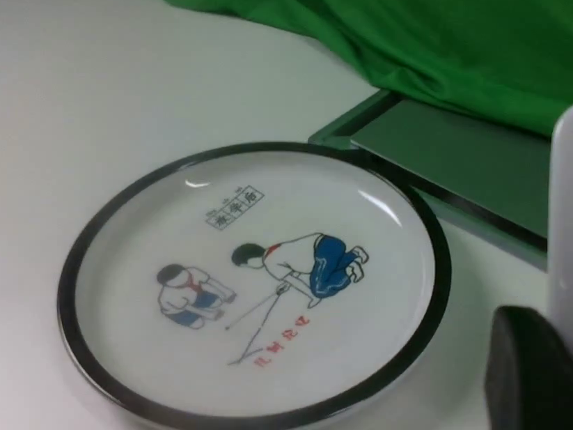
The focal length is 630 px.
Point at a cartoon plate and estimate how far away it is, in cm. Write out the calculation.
Location: (254, 286)
Edge pixels: (58, 289), (449, 282)
Size in the image = sqrt((449 - 58)^2 + (289 - 282)^2) = 391 px
Actual size: about 18.3 cm
Distance = focal length * actual size / size in the image = 630 * 18.3 / 391 = 29.5 cm
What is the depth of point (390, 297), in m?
0.306
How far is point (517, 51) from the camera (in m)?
0.422
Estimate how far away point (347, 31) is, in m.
0.509
